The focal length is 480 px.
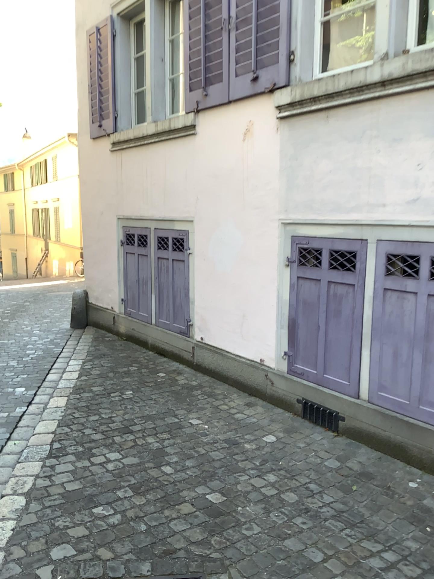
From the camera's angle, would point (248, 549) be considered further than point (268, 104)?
No

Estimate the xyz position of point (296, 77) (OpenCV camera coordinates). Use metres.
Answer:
(0.61, -1.64, 3.73)

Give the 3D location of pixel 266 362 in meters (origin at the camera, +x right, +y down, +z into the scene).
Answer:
(0.43, 0.65, 4.20)

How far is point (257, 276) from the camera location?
4.18 metres

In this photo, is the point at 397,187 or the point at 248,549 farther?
the point at 397,187

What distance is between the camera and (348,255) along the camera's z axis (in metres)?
3.47

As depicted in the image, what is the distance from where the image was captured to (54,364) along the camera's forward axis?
4.97m

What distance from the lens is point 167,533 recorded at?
2287 millimetres

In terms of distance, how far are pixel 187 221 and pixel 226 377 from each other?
1.62 m

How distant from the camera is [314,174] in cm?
359

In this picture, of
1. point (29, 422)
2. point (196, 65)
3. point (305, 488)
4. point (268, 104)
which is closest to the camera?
point (305, 488)

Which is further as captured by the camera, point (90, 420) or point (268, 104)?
point (268, 104)

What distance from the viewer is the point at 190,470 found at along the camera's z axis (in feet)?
9.57

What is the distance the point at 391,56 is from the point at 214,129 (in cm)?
181

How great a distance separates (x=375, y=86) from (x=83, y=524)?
306cm

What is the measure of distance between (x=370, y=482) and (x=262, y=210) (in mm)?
2227

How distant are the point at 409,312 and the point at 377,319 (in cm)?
26

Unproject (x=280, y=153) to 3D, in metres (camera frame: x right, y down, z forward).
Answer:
(0.50, -1.07, 3.82)

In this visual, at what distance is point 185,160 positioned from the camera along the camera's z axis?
16.1 feet

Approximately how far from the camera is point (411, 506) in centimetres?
270

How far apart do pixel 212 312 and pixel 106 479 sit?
2.28 meters

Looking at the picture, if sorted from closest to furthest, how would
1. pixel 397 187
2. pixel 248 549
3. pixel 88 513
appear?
1. pixel 248 549
2. pixel 88 513
3. pixel 397 187

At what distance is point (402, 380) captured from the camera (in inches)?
126
